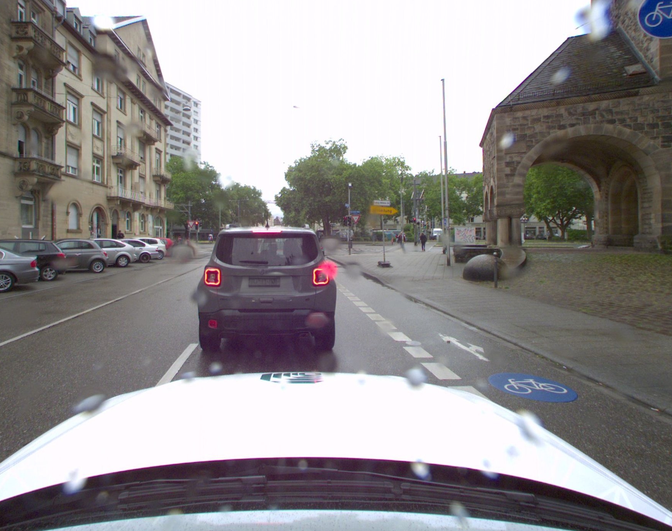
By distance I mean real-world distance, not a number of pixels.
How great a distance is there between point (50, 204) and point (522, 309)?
25.1 metres

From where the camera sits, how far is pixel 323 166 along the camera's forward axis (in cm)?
7170

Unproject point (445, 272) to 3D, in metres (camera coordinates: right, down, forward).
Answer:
(3.67, 0.20, 13.75)

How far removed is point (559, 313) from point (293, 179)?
220 ft

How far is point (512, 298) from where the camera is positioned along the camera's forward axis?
9.06 m

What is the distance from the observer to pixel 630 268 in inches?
494

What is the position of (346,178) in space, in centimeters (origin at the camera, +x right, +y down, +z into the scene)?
(154, -1738, 7448)

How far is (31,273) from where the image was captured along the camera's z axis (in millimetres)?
10181

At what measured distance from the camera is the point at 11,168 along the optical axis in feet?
55.9

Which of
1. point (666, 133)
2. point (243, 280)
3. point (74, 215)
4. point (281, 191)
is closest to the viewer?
point (243, 280)

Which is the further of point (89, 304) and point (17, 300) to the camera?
point (17, 300)

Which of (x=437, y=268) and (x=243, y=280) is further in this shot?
(x=437, y=268)

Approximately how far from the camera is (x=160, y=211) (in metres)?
40.4

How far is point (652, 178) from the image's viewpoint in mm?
16276

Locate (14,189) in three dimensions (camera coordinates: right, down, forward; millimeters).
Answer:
(-17188, -3936, 17318)

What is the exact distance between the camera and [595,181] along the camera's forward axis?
21622mm

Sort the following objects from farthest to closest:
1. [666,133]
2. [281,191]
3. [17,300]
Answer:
1. [281,191]
2. [666,133]
3. [17,300]

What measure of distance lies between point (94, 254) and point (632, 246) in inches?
961

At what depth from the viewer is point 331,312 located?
4554 mm

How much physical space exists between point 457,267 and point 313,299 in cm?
1210

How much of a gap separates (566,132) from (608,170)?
542 cm

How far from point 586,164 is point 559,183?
148 feet

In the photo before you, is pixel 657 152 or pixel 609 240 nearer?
pixel 657 152
